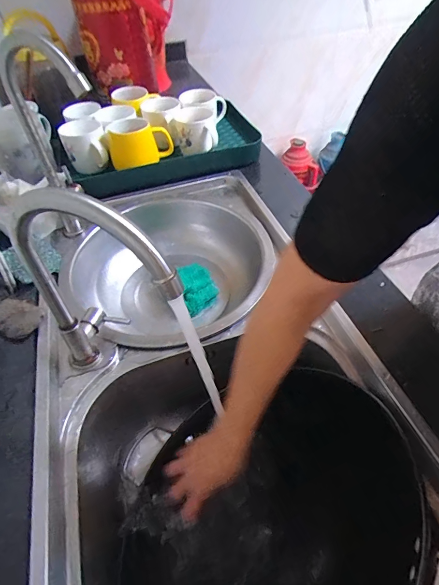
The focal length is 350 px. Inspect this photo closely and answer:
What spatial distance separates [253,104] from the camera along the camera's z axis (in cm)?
146.2

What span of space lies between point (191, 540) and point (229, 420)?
0.166 metres

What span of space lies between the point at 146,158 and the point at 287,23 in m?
1.055

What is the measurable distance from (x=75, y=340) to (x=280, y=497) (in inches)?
13.23

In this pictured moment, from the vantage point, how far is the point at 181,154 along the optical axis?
0.689 meters

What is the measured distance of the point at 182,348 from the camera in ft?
1.544

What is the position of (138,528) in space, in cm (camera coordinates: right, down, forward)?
(-10.1, 29.3, 43.6)

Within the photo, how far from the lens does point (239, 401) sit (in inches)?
15.89

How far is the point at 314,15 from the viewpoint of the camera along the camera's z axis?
1367mm

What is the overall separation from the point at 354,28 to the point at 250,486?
68.12 inches

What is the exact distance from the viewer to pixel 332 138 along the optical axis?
161.0 cm

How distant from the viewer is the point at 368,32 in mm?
1453

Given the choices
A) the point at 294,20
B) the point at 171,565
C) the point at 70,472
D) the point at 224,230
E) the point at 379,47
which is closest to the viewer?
the point at 70,472

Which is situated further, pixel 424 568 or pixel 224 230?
pixel 224 230

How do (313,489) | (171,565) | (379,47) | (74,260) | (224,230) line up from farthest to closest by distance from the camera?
(379,47)
(224,230)
(74,260)
(313,489)
(171,565)

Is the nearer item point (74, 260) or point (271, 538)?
point (271, 538)

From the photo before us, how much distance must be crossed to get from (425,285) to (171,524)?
467 mm

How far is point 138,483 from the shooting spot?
489 mm

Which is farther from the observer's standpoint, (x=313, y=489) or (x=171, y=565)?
(x=313, y=489)

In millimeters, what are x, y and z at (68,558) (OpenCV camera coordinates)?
(-141, 248, 328)

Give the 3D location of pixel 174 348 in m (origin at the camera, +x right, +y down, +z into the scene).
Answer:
(-0.060, 0.075, 0.469)

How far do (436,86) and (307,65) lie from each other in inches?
60.89

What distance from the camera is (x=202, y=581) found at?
1.342 feet
